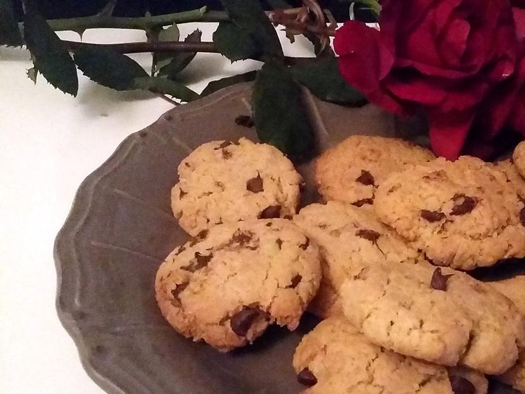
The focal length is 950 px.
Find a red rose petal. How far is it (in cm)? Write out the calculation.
Location: (365, 63)
Endpoints: (345, 23), (395, 114)
Apparent span = √((395 − 345)² + (114 − 23)²) = 104 px
Real span ≈ 4.7 cm
Depth = focal length × real span / apparent span = 950 × 4.7 / 104 = 42.9 cm
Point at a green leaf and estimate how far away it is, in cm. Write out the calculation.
Location: (126, 73)
Endpoints: (73, 55), (197, 98)
Apparent span = √((197 − 73)² + (98 − 55)²) = 131 px
Real span ≈ 6.8 cm
Depth = focal length × real span / apparent span = 950 × 6.8 / 131 = 49.3 cm
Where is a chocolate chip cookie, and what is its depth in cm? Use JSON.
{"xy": [435, 316], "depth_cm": 34.4}
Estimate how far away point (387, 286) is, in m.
0.356
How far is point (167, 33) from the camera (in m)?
0.531
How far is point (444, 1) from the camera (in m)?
0.417
